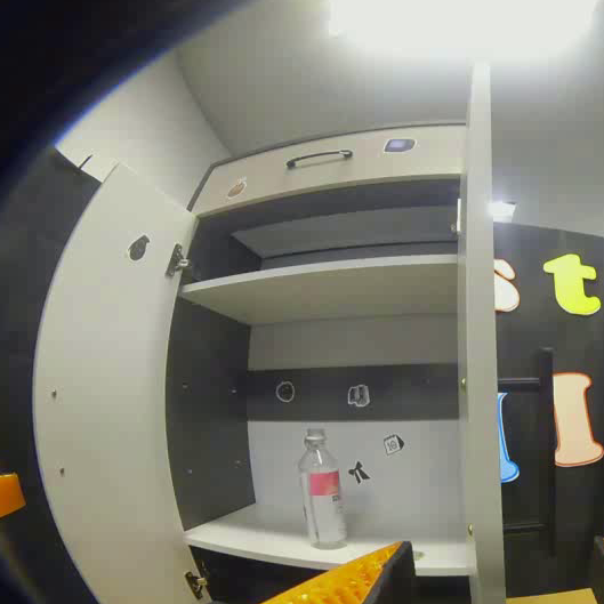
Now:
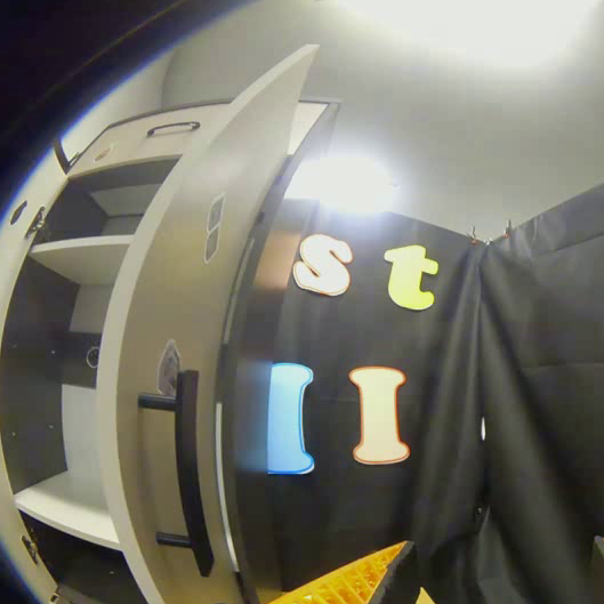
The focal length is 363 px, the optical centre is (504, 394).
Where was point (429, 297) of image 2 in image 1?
[595, 301]
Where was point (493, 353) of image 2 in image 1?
out of view
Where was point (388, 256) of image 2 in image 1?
[547, 268]
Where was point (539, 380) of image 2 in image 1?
out of view
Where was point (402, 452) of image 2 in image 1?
[597, 452]
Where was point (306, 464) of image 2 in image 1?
[512, 472]
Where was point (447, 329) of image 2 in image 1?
out of view
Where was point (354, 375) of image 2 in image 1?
[543, 383]
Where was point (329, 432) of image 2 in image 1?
[529, 438]
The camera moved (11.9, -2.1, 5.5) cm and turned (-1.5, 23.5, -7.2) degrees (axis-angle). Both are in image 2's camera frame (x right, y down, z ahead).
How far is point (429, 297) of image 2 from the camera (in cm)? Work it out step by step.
Same point in image 1: (595, 301)
Lens distortion: too large to triangulate
Depth ≈ 117.6 cm
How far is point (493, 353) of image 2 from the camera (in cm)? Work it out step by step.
Same point in image 1: out of view, so can't triangulate
Depth ≈ 115.5 cm
